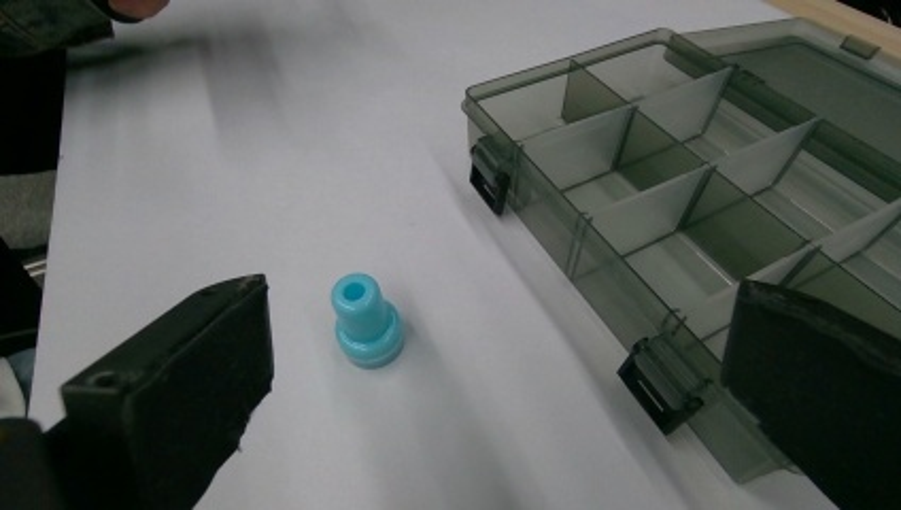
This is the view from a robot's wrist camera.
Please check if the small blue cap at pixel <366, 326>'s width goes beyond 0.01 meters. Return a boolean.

true

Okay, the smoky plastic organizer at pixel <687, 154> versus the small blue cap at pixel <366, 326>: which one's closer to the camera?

The small blue cap is nearer the lens.

